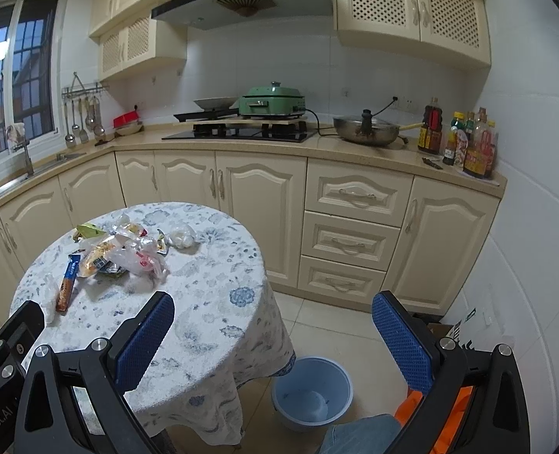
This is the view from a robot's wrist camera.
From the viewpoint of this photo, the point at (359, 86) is 1.109 m away.
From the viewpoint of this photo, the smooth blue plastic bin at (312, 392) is 0.769 m away.
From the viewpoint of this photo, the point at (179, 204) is 0.604 m away.
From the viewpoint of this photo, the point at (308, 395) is 0.760 m away.
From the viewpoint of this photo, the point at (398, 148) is 0.966 m away.
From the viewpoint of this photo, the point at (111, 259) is 0.300 m away.
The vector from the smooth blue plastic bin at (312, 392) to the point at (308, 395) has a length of 0.020 m.
